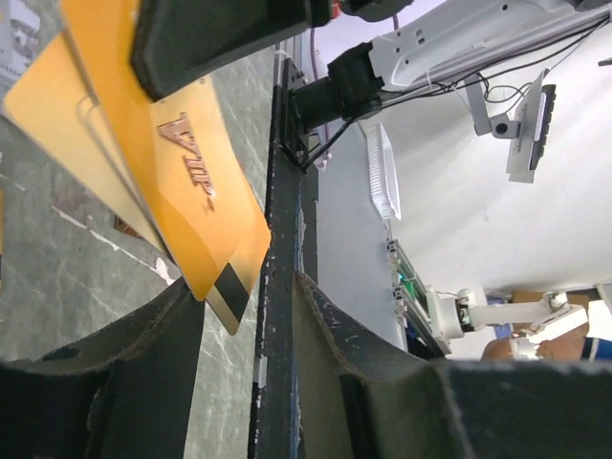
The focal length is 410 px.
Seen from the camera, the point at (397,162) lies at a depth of 1407 mm.
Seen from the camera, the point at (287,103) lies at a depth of 583 mm.
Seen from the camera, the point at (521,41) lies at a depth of 807 mm.
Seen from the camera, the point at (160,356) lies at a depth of 80 mm.
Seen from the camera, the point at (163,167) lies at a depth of 112 mm.
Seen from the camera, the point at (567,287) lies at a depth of 2481 mm.
